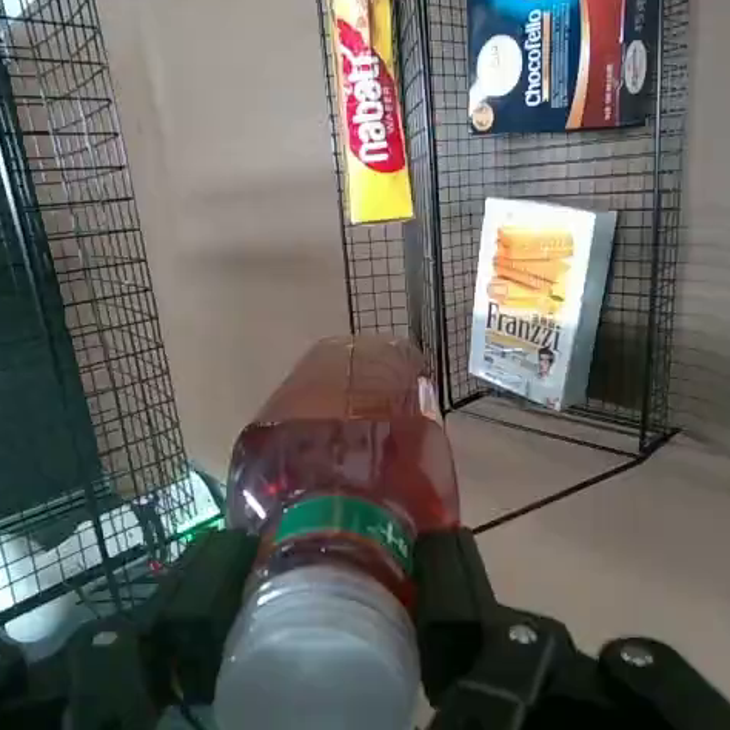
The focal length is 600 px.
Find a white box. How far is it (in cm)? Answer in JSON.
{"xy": [541, 299], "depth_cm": 46.6}
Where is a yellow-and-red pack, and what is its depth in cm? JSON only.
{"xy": [371, 107], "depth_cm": 32.3}
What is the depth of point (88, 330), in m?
1.493
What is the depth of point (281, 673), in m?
0.096
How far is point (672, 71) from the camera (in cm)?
40.3
